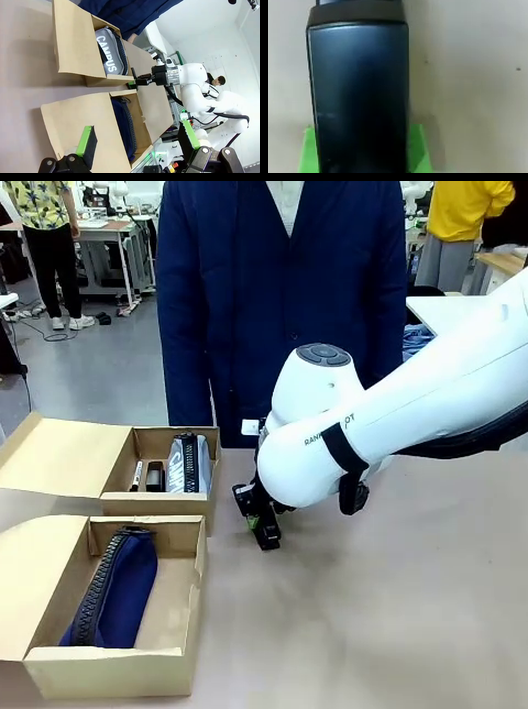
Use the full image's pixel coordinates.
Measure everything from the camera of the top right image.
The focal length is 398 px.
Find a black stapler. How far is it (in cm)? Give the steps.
Position in the image: (359, 101)
Endpoints: (314, 132), (406, 131)
Span in the image = sqrt((406 - 314)^2 + (132 - 131)^2) = 92 px
True span: about 2.6 cm
Distance from the camera = focal length * true span / span in the image = 398 * 2.6 / 92 = 11.2 cm
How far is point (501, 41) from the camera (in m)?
0.150
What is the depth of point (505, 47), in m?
0.150
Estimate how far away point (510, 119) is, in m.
0.155
